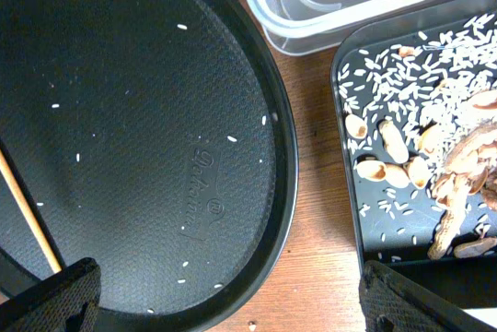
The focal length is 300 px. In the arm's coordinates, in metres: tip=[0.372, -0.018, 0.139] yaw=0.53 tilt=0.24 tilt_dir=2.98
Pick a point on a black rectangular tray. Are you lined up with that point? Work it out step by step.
Black rectangular tray: pixel (477, 282)
Where the gripper would land: (264, 161)
Gap right in the image ~ 0.152 m
Gap up in the image ~ -0.074 m
Image right, in the arm's axes = (cos(yaw), sin(yaw)) = (cos(0.53), sin(0.53)) = (0.863, 0.506)
Image up, in the arm's axes = (-sin(yaw), cos(yaw)) = (-0.506, 0.863)
Move = gap right * image right + gap up * image up = 0.152 * (0.863, 0.506) + (-0.074) * (-0.506, 0.863) = (0.169, 0.013) m
Target = tip + move = (0.372, -0.018) + (0.169, 0.013) = (0.541, -0.005) m
Length of the move = sqrt(0.169**2 + 0.013**2) = 0.169 m
Lined up (within 0.02 m)? 0.169 >= 0.02, so no
